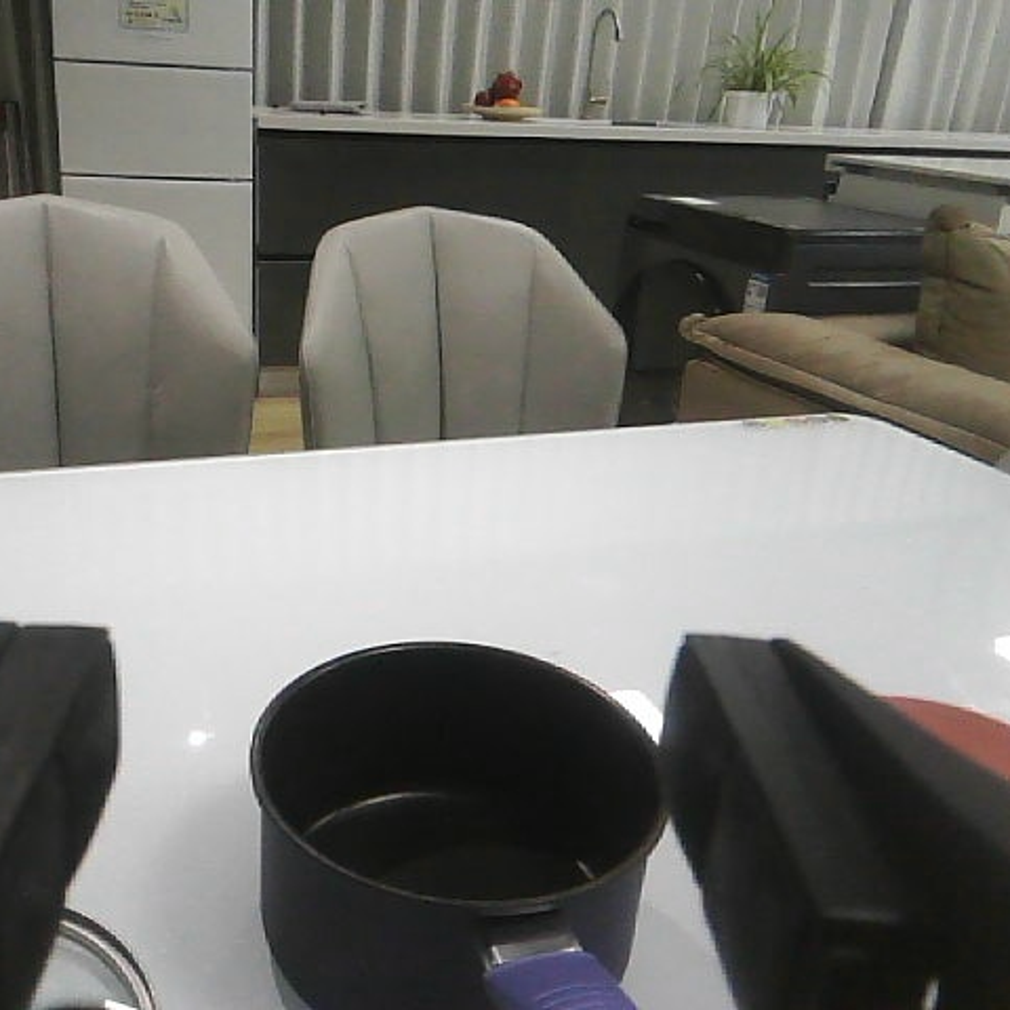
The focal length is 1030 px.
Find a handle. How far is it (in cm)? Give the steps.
Pixel: (564, 979)
Endpoints: (487, 980), (617, 980)
Apparent size = 617 − 487 = 130 px
Real size ≈ 4.1 cm
Depth = focal length × real size / apparent size = 1030 × 4.1 / 130 = 32.5 cm
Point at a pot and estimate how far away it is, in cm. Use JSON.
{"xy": [461, 804], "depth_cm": 50.6}
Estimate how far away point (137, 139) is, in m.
2.85
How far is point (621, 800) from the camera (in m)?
0.44
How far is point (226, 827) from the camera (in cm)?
49.3
